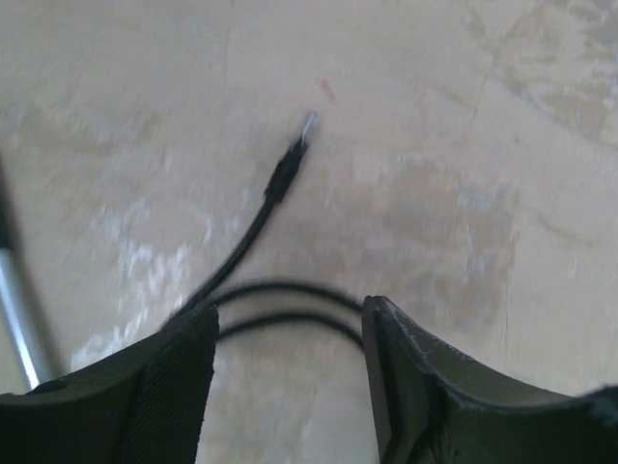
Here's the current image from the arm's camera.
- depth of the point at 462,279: 20.6 centimeters
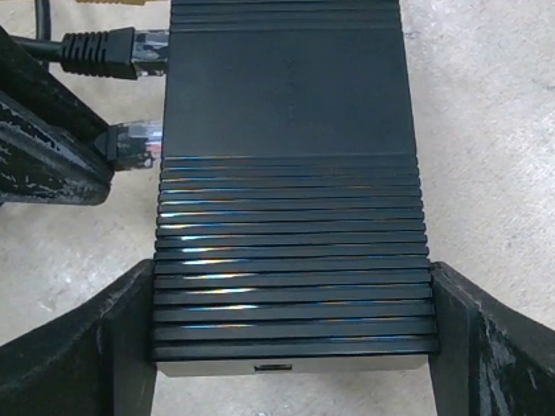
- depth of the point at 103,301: 12.7 centimeters
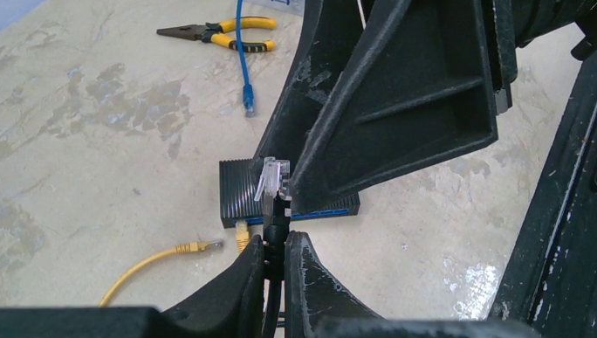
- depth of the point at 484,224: 39.5 centimeters
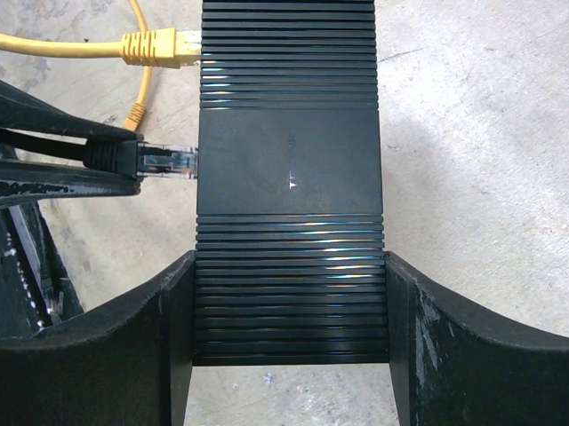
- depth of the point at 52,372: 6.9 centimeters
